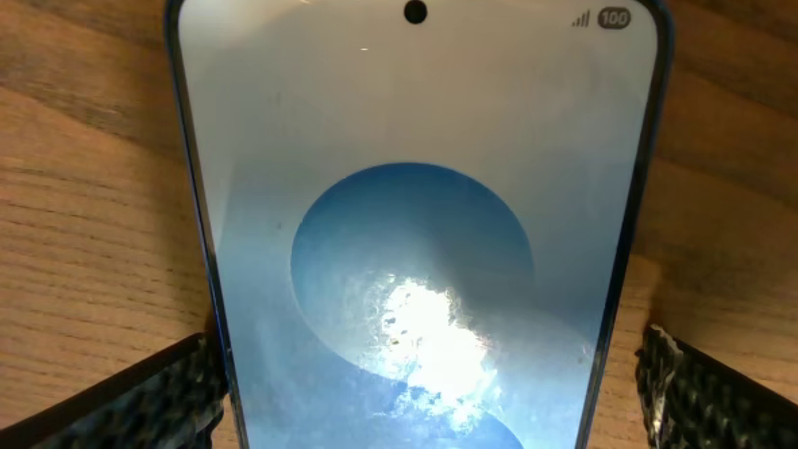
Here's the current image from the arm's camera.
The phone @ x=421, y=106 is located 56 mm from the end effector's fingertips.
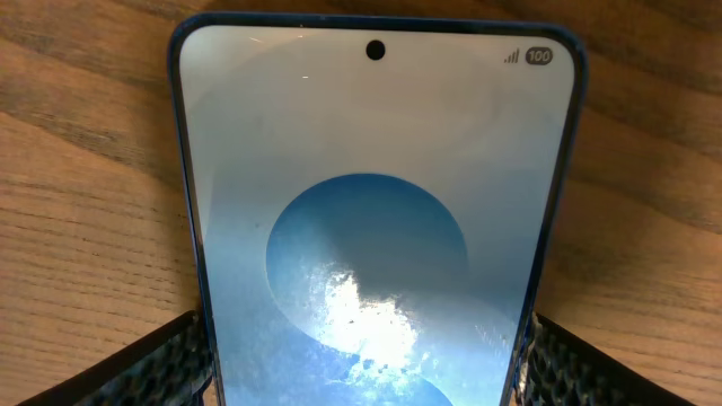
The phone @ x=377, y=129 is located 55 mm from the end effector's fingertips.
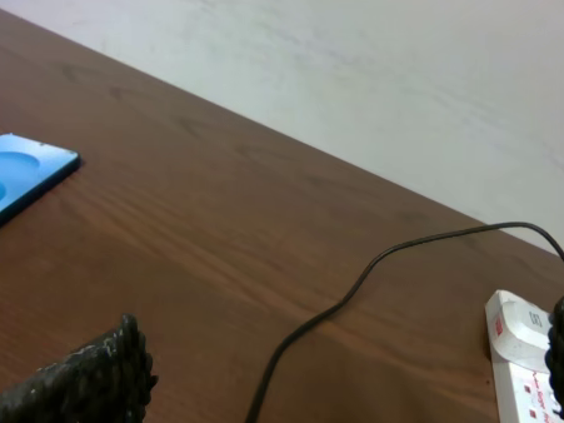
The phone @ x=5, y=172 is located 382 mm from the end effector's fingertips.
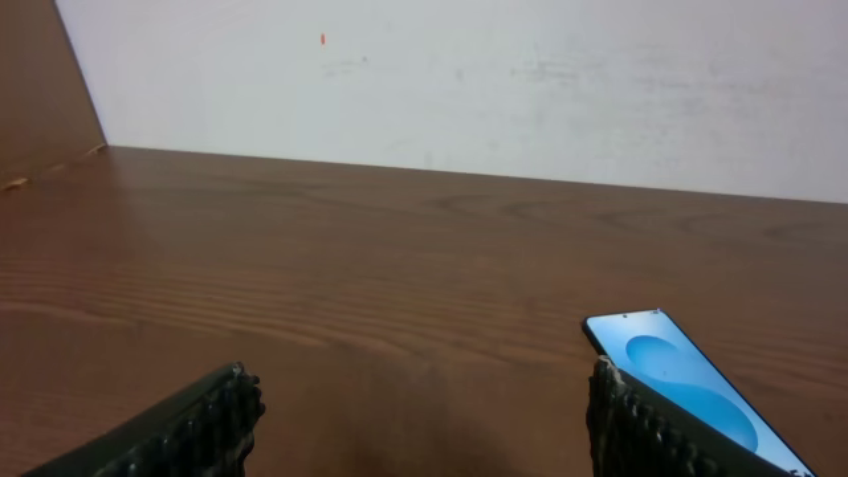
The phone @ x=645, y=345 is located 283 mm from the end effector's fingertips.
